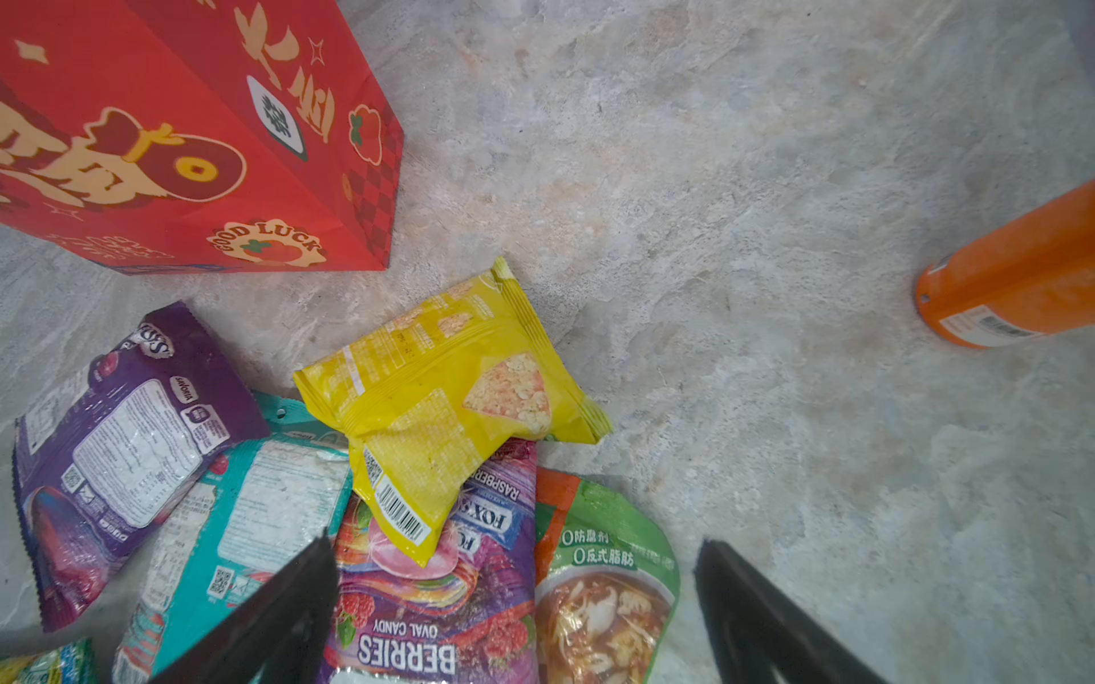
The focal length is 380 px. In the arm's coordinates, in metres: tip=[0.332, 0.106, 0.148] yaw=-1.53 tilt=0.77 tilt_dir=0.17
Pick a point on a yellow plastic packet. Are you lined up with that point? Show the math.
Yellow plastic packet: at (458, 378)
Going straight down, the gripper lands at: (542, 510)
Error right in the image ≈ -0.037 m
Error up in the image ≈ 0.060 m
Image right, in the arm's axes = (cos(yaw), sin(yaw)) = (cos(-1.53), sin(-1.53)) = (0.041, -0.999)
Image up, in the arm's axes = (-sin(yaw), cos(yaw)) = (0.999, 0.041)
Move = error right × image right + error up × image up = -0.037 × (0.041, -0.999) + 0.060 × (0.999, 0.041) = (0.058, 0.039) m
Goal = tip + move = (0.332, 0.106) + (0.058, 0.039) = (0.390, 0.145) m
Length of the move = √(0.058² + 0.039²) = 0.070 m
Lined up (within 0.02 m)? 0.070 ≥ 0.02, so no
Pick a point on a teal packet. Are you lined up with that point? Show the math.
Teal packet: at (271, 492)
Going straight down, the gripper lands at: (542, 510)
Error right in the image ≈ -0.144 m
Error up in the image ≈ 0.010 m
Image right, in the arm's axes = (cos(yaw), sin(yaw)) = (cos(-1.53), sin(-1.53)) = (0.041, -0.999)
Image up, in the arm's axes = (-sin(yaw), cos(yaw)) = (0.999, 0.041)
Move = error right × image right + error up × image up = -0.144 × (0.041, -0.999) + 0.010 × (0.999, 0.041) = (0.004, 0.144) m
Goal = tip + move = (0.332, 0.106) + (0.004, 0.144) = (0.336, 0.250) m
Length of the move = √(0.004² + 0.144²) = 0.144 m
Lined up (within 0.02 m)? 0.144 ≥ 0.02, so no
